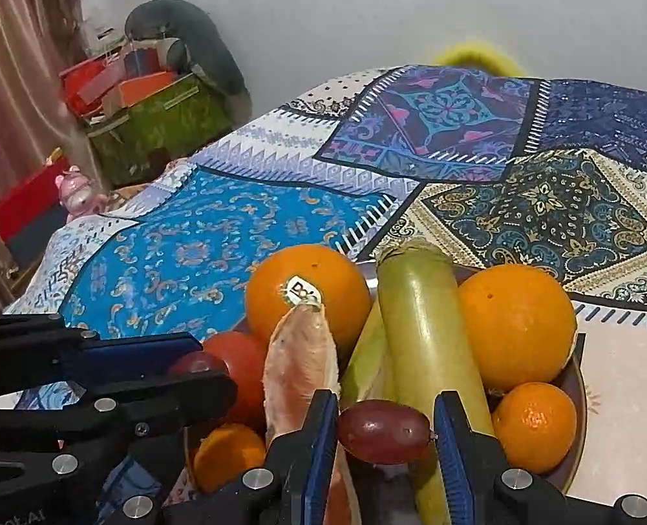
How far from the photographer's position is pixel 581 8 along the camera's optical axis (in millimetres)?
773

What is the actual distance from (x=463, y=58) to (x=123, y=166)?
1.282 meters

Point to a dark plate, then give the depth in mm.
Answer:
(577,434), 128 mm

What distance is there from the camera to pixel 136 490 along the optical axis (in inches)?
6.97

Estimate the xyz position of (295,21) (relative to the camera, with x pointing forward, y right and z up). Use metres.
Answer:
(1.232, -0.129, 0.854)

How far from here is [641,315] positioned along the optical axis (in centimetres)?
17.9

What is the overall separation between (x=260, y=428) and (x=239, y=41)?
61.39 inches

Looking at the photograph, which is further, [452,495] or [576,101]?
[576,101]

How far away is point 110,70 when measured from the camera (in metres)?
1.270

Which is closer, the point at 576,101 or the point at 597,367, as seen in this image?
the point at 597,367

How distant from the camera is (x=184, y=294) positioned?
11.33 inches

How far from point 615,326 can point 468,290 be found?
104 millimetres

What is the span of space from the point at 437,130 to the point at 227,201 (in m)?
0.235

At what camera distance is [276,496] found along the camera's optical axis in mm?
73

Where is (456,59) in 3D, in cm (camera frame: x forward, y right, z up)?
(108.0, 38.2, 64.2)

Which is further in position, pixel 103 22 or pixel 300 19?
pixel 103 22

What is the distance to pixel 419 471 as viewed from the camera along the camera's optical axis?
0.404 ft

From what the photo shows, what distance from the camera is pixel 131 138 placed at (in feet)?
4.293
